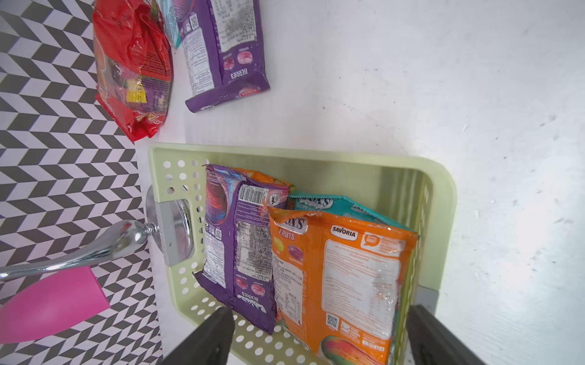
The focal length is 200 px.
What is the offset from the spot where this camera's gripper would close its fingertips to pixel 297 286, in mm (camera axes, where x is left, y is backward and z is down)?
(12, -89, 27)

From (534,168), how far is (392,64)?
0.123 m

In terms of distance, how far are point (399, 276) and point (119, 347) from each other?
2.281 ft

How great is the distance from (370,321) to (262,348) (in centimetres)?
13.8

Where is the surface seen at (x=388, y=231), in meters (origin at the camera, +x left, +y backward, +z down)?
(-0.052, -0.136, 0.022)

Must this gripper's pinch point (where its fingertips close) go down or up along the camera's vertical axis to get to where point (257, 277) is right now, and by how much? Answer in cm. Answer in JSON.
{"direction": "down", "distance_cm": 3.5}

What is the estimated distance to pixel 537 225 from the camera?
0.145m

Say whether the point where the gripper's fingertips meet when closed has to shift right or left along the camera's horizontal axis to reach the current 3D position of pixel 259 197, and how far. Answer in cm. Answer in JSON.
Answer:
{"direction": "left", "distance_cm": 5.3}

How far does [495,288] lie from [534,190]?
0.077m

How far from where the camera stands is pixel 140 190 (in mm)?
456

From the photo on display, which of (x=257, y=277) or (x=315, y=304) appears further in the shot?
(x=257, y=277)

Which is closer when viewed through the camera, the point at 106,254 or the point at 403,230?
the point at 403,230

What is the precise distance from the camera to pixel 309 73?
20.7 centimetres

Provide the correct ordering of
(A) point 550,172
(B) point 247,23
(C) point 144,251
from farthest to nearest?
(C) point 144,251 → (B) point 247,23 → (A) point 550,172

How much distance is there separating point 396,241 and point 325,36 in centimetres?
18.3

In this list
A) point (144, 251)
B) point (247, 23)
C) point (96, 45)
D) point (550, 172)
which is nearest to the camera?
point (550, 172)

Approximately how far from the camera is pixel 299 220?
0.172m

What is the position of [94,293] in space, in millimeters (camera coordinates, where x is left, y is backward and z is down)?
(330, -312, 139)

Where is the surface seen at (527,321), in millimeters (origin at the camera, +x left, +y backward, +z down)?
(-168, -158, 91)

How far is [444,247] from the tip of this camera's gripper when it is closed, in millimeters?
72

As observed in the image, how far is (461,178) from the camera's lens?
161mm

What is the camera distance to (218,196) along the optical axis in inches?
9.48

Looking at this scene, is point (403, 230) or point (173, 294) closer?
point (403, 230)

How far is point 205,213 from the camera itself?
0.292m

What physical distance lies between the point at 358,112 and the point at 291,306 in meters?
0.182

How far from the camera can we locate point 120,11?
0.851ft

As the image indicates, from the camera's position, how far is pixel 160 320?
0.533 meters
